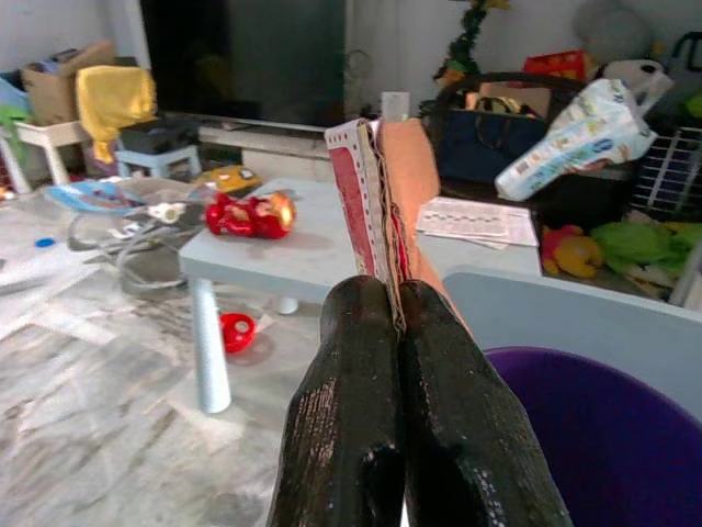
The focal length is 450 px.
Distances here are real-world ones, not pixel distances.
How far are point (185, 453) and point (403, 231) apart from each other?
1082mm

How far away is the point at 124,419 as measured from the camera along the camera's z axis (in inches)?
42.54

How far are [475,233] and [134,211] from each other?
1045mm

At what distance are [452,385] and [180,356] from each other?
1.33m

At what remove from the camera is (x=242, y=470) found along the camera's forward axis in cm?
97.8

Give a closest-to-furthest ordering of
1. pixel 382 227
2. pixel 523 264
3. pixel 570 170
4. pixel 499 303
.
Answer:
1. pixel 382 227
2. pixel 499 303
3. pixel 523 264
4. pixel 570 170

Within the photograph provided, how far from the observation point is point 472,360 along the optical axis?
0.07 meters

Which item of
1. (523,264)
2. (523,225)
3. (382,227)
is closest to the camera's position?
(382,227)

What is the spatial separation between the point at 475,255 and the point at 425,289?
87.6cm

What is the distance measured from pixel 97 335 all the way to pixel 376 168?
1481mm

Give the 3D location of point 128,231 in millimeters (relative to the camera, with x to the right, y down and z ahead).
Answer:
(-785, -114, 1541)

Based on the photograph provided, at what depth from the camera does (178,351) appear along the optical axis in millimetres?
1282

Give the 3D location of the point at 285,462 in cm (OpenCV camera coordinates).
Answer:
(-0.9, 2.6, 5.8)

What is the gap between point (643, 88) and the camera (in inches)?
48.57

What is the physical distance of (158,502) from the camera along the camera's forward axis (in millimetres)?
916

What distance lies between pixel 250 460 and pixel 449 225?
0.70m

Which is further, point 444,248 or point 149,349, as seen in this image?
point 149,349

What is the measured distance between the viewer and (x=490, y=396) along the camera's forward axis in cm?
6.2

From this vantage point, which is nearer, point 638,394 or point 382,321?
point 382,321

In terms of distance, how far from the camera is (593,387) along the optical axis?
1.550ft

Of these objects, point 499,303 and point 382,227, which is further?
point 499,303

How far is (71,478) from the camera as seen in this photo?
3.128 ft

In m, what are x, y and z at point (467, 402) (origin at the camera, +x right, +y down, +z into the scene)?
(0.015, 0.019, 0.061)
